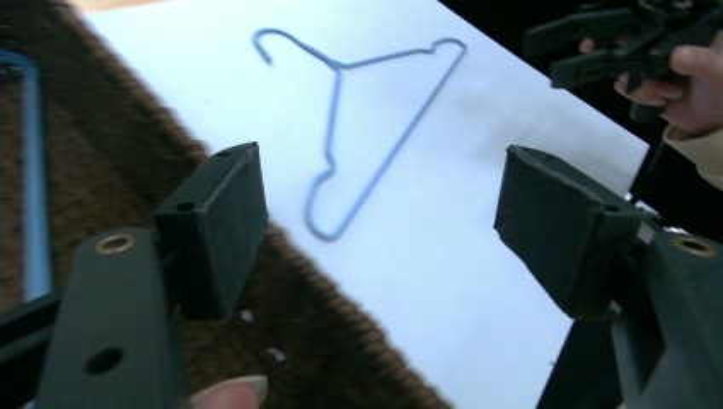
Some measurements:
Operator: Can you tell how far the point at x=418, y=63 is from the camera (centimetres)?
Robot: 46.5cm
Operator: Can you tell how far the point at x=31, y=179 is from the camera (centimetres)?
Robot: 23.3cm
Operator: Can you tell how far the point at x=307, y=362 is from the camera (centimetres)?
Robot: 17.1cm
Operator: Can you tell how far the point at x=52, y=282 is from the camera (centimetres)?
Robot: 20.7cm
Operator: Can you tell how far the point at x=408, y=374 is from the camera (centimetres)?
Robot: 11.8cm
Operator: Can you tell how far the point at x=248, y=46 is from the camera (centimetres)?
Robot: 38.5cm
